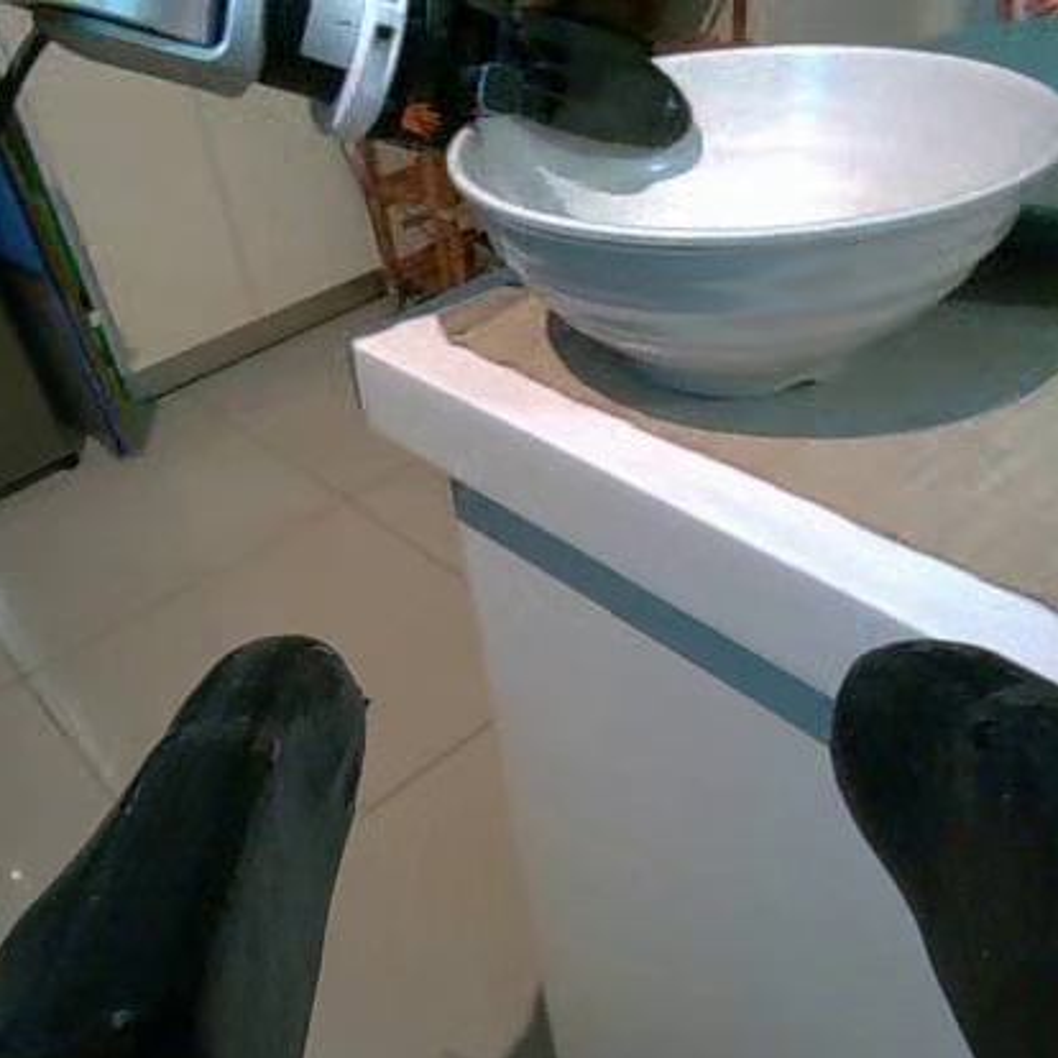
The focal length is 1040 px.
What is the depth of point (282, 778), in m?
0.08
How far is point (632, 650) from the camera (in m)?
0.34
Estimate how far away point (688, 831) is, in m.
0.38
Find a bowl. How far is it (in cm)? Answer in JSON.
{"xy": [785, 167], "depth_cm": 33.4}
